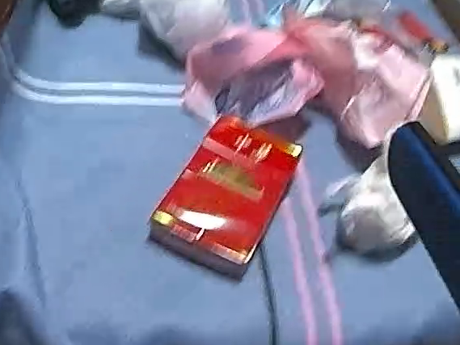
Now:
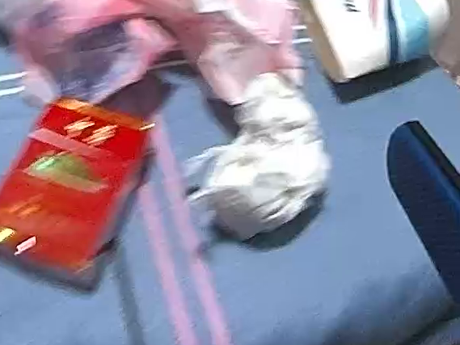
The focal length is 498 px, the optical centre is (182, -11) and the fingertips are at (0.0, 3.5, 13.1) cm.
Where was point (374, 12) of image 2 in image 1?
out of view
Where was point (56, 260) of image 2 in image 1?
[218, 251]
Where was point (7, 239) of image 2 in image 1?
[179, 229]
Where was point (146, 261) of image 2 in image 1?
[284, 261]
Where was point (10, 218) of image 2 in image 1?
[184, 211]
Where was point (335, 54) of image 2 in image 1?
[444, 118]
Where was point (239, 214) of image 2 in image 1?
[372, 231]
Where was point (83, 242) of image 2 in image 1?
[244, 239]
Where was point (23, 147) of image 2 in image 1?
[193, 152]
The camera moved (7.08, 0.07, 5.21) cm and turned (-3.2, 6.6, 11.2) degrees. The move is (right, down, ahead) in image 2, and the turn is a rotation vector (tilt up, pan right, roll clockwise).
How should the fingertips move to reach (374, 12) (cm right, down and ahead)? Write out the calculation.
In image 1: out of view, so can't triangulate
Estimated depth ≈ 29.5 cm
Right of the camera ≈ 12.0 cm
Down from the camera ≈ 1.4 cm
Offset = (right, down, depth) − fingertips = (12.0, 1.4, 29.5) − (0.0, 3.5, 13.1) = (12.0, -2.1, 16.4) cm
Would the fingertips close on that exact spot? no
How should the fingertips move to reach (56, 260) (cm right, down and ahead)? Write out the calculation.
In image 1: (218, 251)
Lens distortion: too large to triangulate
Estimated depth ≈ 18.1 cm
Right of the camera ≈ -5.2 cm
Down from the camera ≈ 11.3 cm
Offset = (right, down, depth) − fingertips = (-5.2, 11.3, 18.1) − (0.0, 3.5, 13.1) = (-5.2, 7.8, 5.0) cm
Would the fingertips close on that exact spot? no
